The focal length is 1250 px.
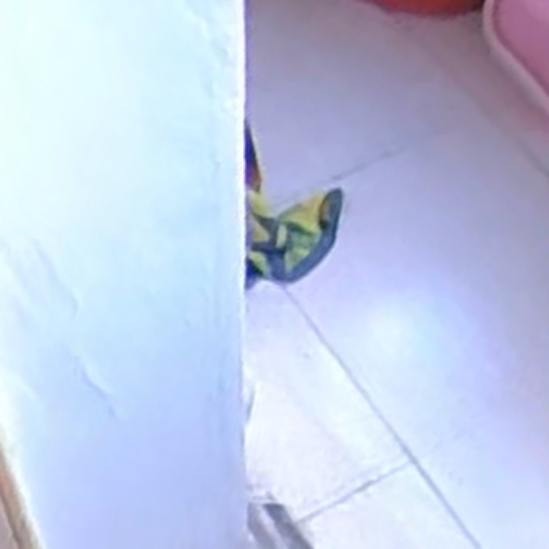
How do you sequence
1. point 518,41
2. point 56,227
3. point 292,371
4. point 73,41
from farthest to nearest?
1. point 518,41
2. point 292,371
3. point 56,227
4. point 73,41

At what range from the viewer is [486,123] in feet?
5.518

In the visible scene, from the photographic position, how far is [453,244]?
5.100ft

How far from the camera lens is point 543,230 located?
155.9 cm

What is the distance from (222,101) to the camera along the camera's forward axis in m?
0.728

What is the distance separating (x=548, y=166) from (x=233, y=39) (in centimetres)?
102.5

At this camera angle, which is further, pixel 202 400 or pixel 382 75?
pixel 382 75

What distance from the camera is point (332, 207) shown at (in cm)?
155.9

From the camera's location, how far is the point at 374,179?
1591 mm

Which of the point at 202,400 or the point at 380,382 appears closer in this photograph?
the point at 202,400

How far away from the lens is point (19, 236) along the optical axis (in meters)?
0.729

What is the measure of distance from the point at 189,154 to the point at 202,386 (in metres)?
0.287

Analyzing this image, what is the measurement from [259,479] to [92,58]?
31.60 inches

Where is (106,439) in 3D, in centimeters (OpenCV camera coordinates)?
(-12.9, 12.6, 95.2)

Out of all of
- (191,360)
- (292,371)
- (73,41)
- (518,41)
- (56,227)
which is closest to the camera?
(73,41)

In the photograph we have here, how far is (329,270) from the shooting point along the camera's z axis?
61.19 inches

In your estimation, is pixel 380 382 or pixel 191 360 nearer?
pixel 191 360

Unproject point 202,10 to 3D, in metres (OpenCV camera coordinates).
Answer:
(-0.039, -0.142, 0.670)

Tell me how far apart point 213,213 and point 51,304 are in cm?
11.8

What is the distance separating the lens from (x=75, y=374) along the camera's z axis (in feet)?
2.822

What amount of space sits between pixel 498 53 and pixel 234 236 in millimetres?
900

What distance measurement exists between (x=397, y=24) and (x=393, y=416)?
2.102 ft

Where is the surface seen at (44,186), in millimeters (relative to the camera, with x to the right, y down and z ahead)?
(-131, -50, 709)
